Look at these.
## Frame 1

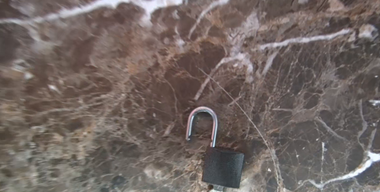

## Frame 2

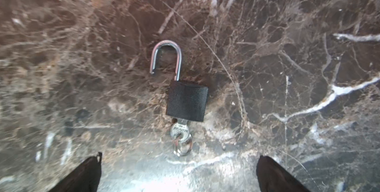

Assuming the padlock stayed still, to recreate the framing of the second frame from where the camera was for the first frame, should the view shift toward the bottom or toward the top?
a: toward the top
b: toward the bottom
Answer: b: toward the bottom
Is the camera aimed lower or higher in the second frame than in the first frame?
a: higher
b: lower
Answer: b: lower
